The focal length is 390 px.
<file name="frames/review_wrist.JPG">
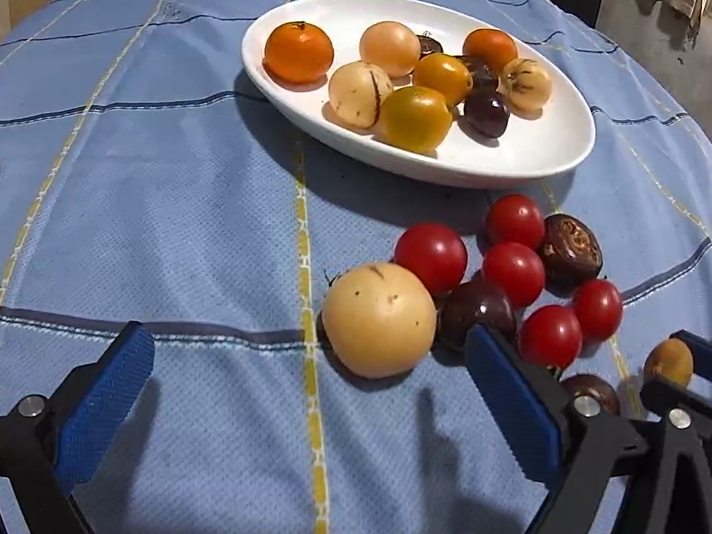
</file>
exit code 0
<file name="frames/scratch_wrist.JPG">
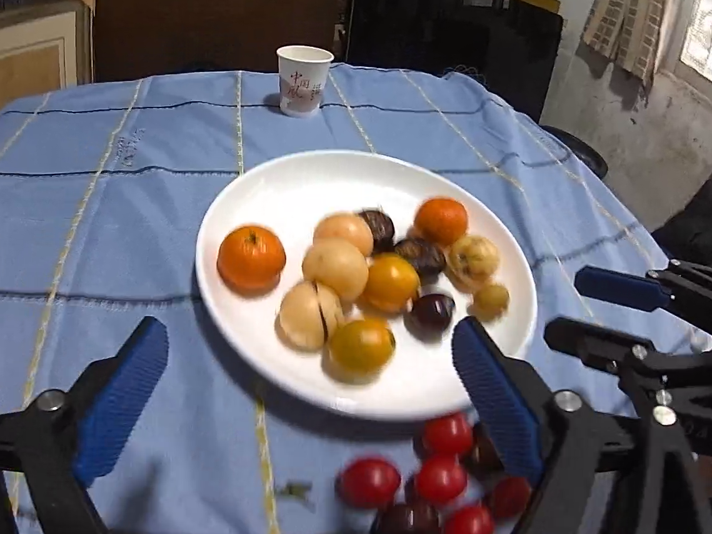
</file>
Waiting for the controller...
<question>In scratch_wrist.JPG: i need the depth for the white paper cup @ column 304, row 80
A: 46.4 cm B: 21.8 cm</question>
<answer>A: 46.4 cm</answer>
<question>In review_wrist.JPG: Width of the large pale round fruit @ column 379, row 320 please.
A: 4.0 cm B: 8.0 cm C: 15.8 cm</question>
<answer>A: 4.0 cm</answer>
